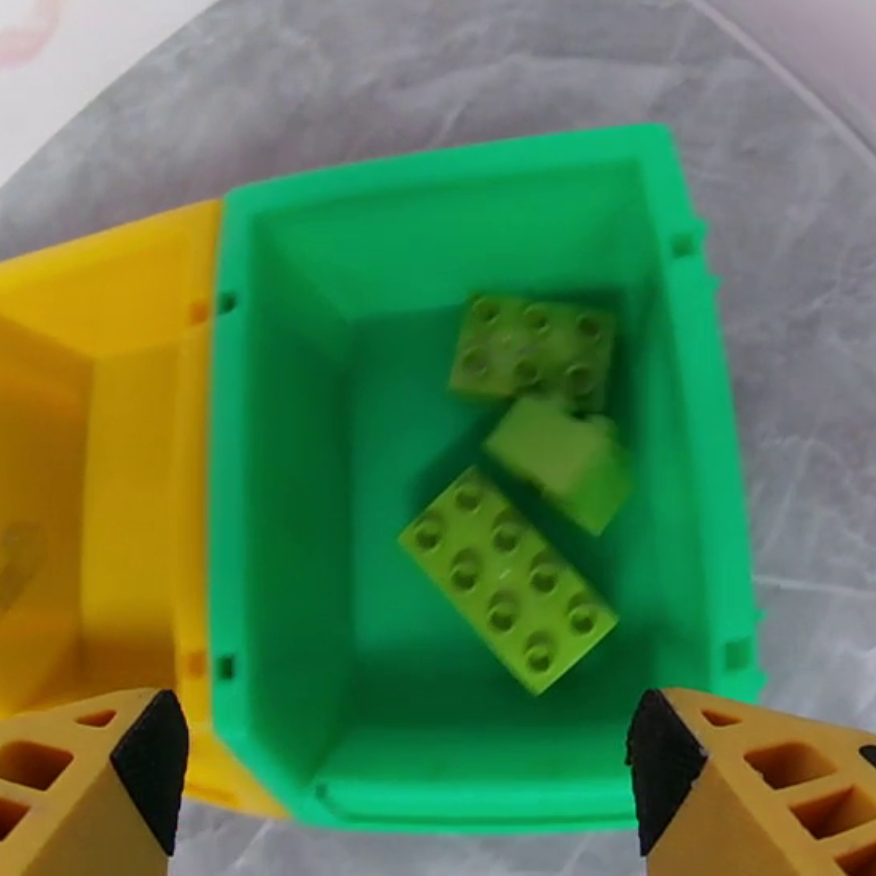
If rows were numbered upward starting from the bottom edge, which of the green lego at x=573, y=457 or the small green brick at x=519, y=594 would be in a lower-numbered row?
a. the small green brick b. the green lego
a.
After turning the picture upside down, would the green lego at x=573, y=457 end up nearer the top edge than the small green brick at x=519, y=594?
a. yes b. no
b.
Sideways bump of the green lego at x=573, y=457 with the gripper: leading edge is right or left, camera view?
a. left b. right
b.
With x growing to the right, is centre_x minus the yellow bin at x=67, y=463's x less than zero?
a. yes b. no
b.
